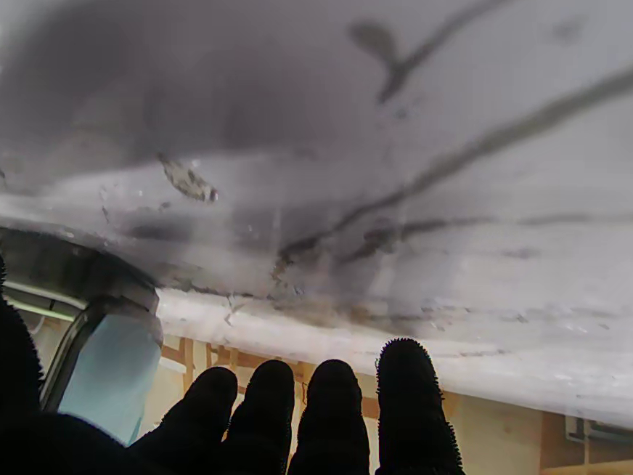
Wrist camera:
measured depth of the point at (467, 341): 143 mm
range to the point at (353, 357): 288 mm
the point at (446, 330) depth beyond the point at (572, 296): 48 mm
